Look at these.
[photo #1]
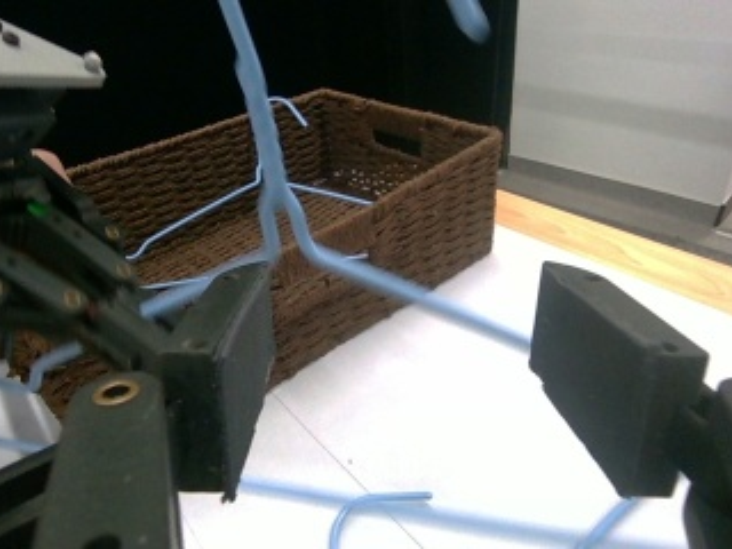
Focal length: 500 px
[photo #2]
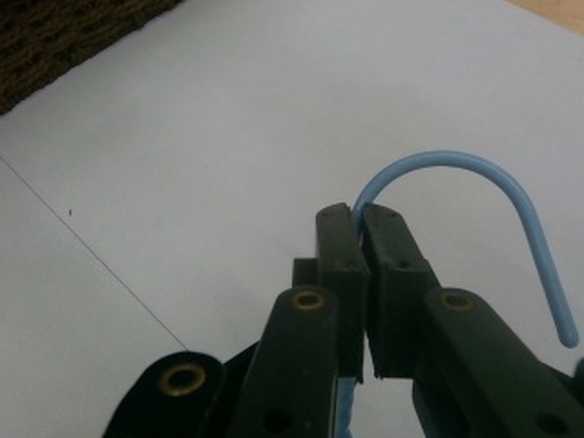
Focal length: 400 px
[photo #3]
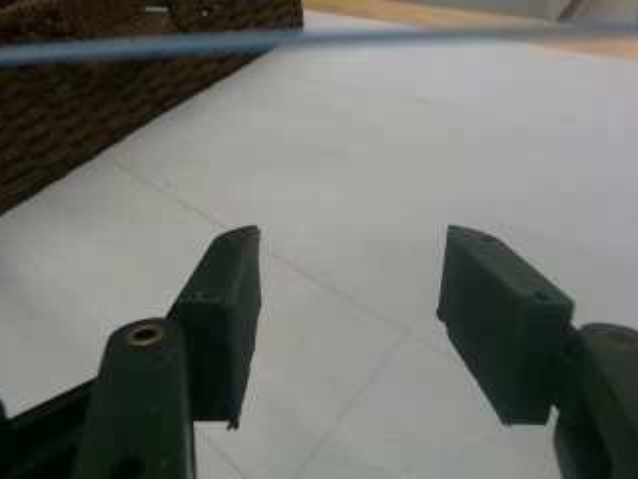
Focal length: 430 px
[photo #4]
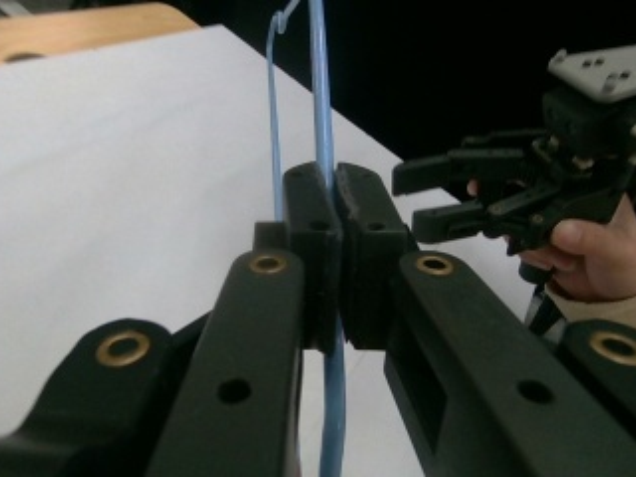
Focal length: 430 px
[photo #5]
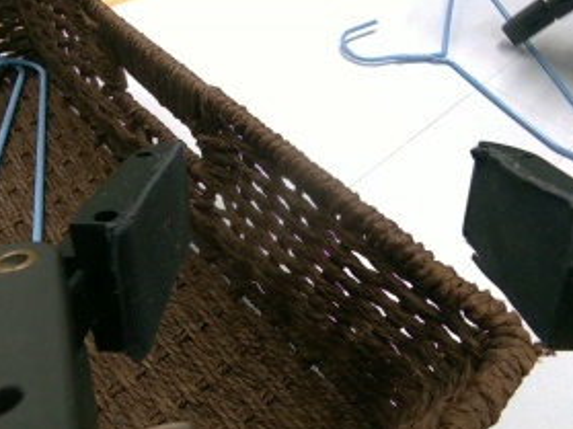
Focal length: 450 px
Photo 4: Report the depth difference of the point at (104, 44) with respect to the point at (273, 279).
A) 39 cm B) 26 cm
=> A) 39 cm
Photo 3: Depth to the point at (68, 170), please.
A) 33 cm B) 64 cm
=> A) 33 cm
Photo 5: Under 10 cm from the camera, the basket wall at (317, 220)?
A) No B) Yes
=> A) No
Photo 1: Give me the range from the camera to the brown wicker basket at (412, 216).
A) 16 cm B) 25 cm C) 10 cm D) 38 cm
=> D) 38 cm
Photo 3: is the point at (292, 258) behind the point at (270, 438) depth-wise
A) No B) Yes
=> B) Yes
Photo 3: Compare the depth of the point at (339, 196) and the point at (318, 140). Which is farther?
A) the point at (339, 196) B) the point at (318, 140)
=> B) the point at (318, 140)
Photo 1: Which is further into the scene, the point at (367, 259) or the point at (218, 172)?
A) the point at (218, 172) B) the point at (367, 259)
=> A) the point at (218, 172)
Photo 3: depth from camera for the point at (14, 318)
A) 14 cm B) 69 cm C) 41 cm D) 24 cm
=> D) 24 cm
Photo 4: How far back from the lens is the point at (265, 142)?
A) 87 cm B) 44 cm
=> B) 44 cm
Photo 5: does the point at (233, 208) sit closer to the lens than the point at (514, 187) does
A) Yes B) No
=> B) No
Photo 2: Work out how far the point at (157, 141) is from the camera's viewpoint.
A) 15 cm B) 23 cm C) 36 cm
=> B) 23 cm
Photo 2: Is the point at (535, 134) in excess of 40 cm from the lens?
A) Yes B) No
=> B) No
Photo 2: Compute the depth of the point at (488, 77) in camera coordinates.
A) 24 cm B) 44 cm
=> A) 24 cm
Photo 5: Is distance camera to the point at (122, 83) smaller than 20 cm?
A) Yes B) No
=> B) No
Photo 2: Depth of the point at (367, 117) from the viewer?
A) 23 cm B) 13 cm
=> A) 23 cm
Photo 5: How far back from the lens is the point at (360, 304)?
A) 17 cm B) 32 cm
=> A) 17 cm
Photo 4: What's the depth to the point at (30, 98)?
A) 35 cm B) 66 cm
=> A) 35 cm
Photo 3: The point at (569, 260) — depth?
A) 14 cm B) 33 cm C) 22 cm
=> C) 22 cm
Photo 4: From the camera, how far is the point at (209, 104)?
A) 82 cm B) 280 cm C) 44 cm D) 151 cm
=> C) 44 cm
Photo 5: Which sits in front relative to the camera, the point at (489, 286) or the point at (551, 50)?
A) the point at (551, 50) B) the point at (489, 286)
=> B) the point at (489, 286)
